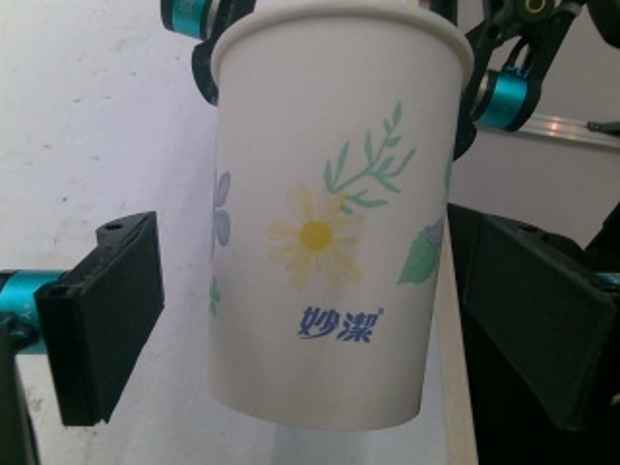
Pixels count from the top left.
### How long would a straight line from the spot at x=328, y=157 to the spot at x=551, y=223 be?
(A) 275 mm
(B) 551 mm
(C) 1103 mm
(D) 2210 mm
C

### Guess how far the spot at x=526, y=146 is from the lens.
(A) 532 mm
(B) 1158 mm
B

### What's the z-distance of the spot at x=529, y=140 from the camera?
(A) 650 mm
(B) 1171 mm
B

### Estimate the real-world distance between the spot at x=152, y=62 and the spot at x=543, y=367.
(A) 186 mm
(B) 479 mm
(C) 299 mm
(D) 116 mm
C

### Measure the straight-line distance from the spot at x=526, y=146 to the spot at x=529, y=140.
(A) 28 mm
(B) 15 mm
A

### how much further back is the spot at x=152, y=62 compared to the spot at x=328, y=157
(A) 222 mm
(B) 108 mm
A

